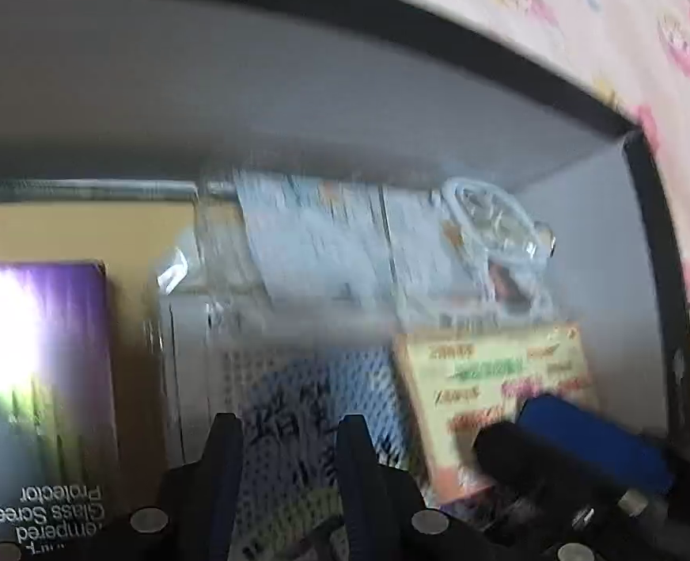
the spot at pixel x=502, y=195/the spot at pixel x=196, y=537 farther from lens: the spot at pixel x=502, y=195
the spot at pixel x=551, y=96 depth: 4.8 in
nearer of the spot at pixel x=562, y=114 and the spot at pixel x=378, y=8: the spot at pixel x=378, y=8
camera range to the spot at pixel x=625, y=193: 6.1 in
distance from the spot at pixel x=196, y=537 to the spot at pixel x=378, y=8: 4.2 in
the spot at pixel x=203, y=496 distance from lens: 3.6 in
